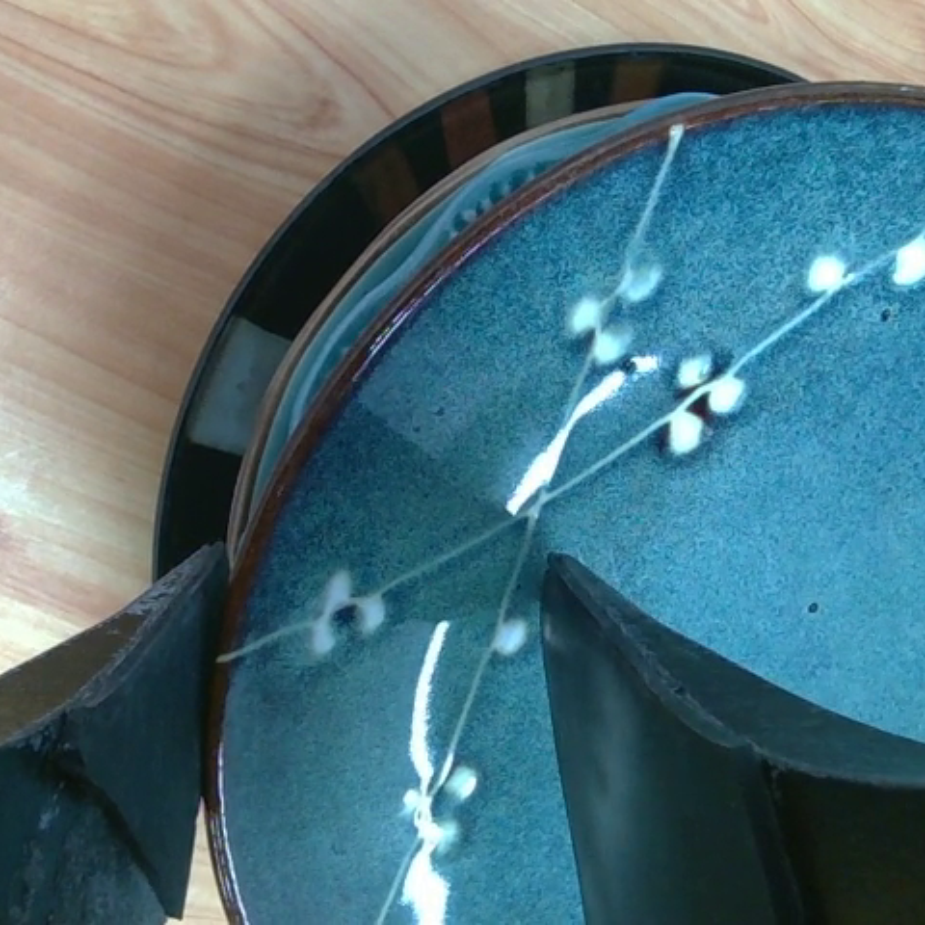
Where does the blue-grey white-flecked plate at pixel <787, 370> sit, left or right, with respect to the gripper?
Right.
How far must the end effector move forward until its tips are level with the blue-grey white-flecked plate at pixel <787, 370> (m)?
0.026 m.
